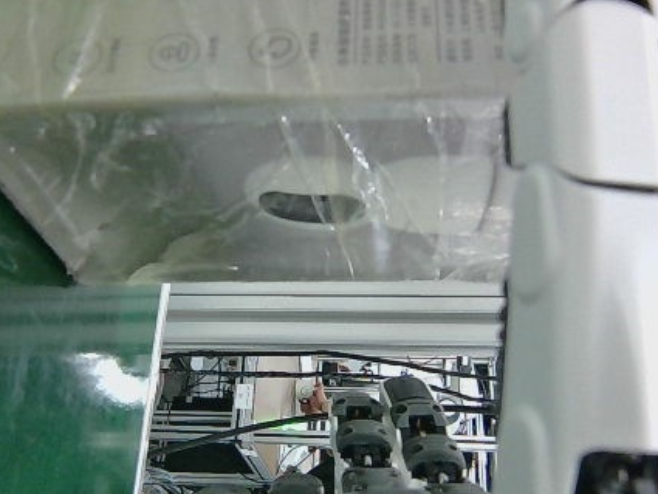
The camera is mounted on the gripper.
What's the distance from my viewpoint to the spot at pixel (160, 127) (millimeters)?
147
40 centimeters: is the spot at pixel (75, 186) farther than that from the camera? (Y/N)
N
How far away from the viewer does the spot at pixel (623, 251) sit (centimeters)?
8.0
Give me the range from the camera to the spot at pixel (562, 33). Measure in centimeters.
9.2
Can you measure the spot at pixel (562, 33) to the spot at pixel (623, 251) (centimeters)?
2.9
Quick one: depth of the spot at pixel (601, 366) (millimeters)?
76
